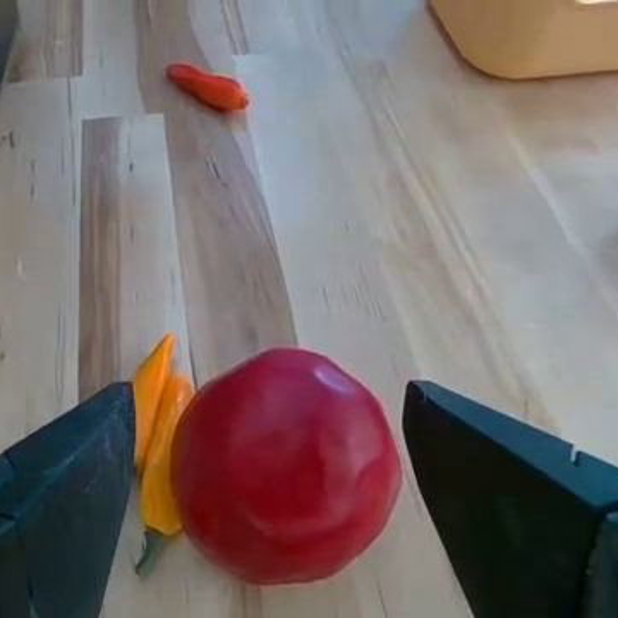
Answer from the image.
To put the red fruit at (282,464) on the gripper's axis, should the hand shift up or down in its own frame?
Down.
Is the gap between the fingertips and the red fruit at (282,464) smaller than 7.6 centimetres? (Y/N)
Y.
